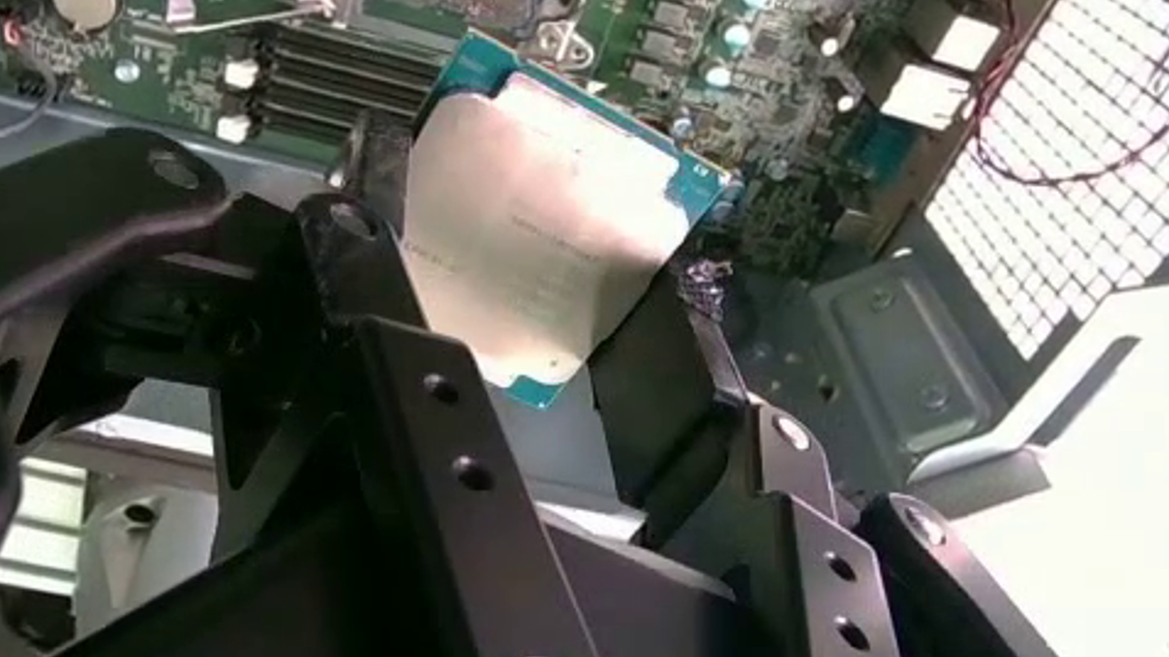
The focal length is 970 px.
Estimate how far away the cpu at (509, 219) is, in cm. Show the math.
Real span ≈ 4.0 cm
Edges: (406, 159), (639, 296)
Span in pixels = √((639 − 406)² + (296 − 159)²) = 270 px
Distance = focal length × real span ÷ span in pixels = 970 × 4.0 ÷ 270 = 14.4 cm
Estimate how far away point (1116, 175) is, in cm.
23.5
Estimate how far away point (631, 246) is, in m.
0.14
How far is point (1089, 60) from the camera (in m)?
0.25
